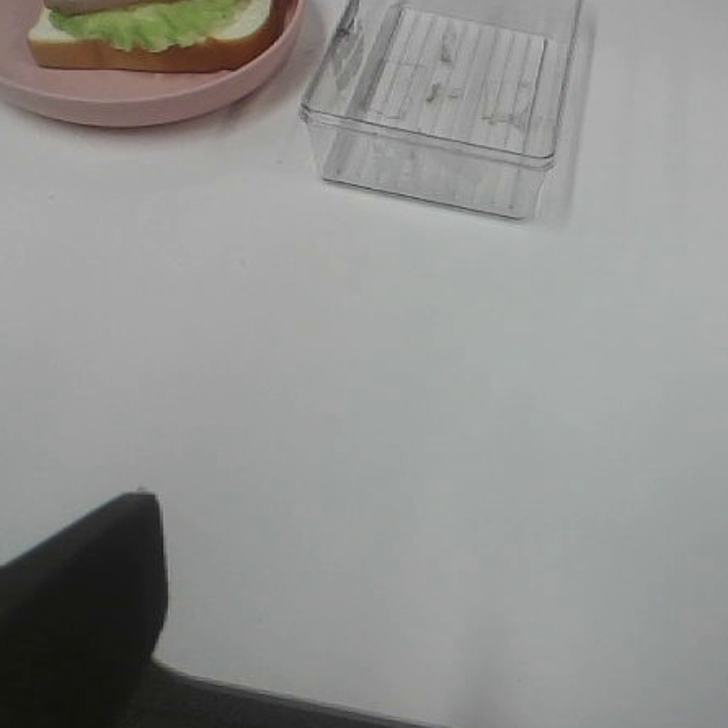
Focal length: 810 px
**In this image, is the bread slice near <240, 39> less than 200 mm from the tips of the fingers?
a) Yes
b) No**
b

